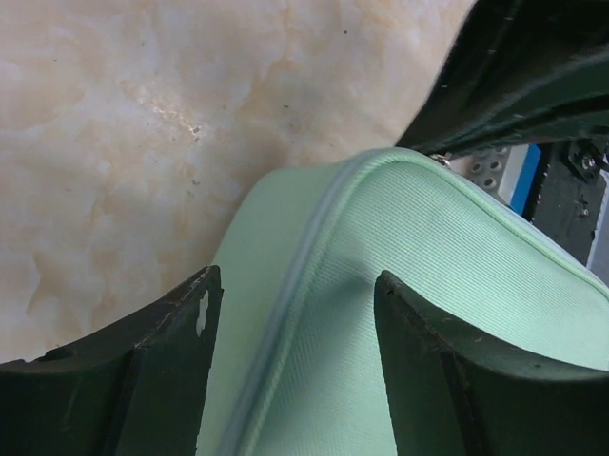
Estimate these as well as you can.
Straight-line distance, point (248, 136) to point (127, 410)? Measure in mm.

190

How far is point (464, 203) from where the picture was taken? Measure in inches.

7.2

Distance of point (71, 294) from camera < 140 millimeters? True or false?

False.

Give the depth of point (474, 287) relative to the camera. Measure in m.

0.187

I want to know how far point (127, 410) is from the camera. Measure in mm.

67

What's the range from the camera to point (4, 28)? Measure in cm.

17.3

